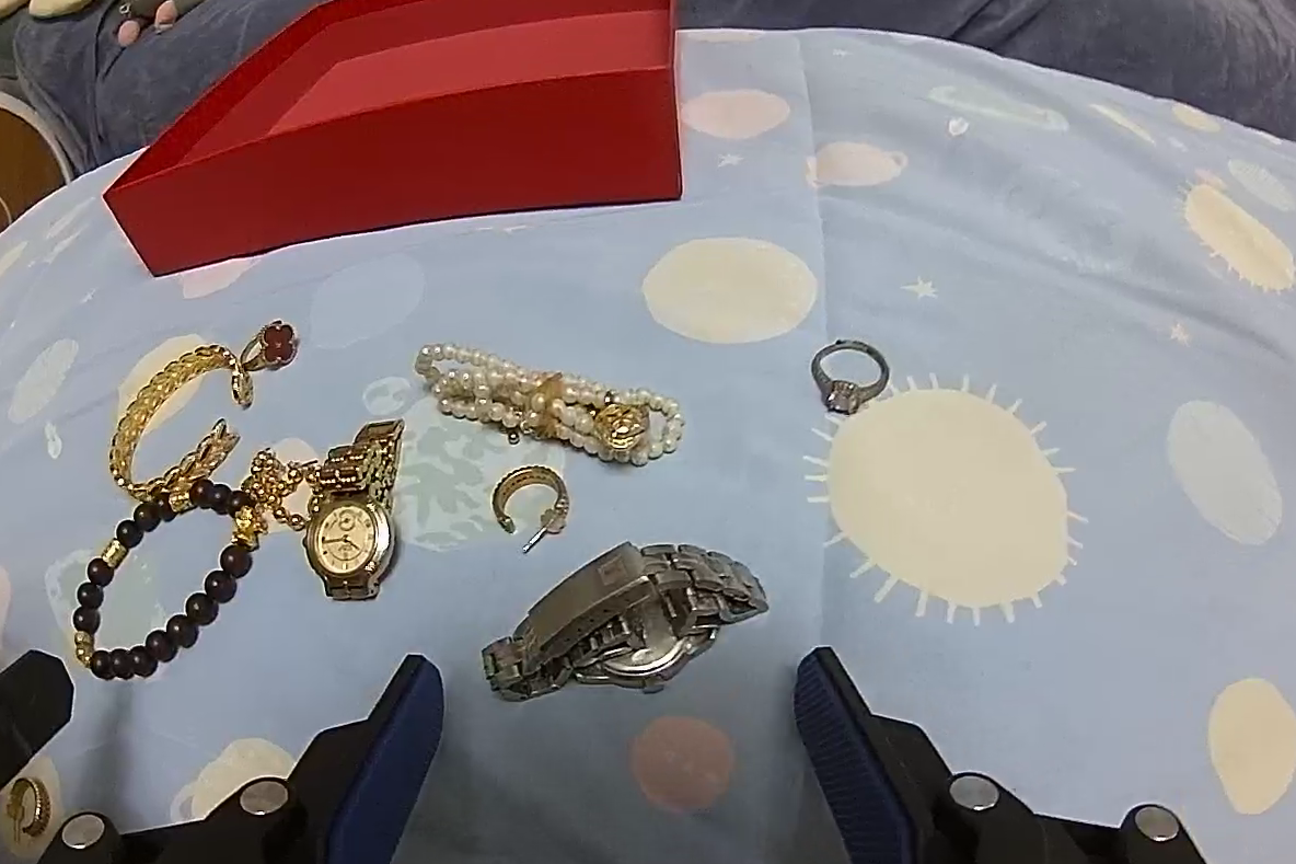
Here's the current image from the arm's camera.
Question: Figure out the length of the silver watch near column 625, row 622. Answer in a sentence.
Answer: In real life, the silver watch near column 625, row 622 is about 0.049 m long.

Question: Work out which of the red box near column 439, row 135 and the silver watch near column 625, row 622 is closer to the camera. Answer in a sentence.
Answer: Of the red box near column 439, row 135 and the silver watch near column 625, row 622, the shallower in depth is the silver watch.

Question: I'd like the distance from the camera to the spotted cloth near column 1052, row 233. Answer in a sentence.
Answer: The camera is separated from the spotted cloth near column 1052, row 233 by 0.185 m.

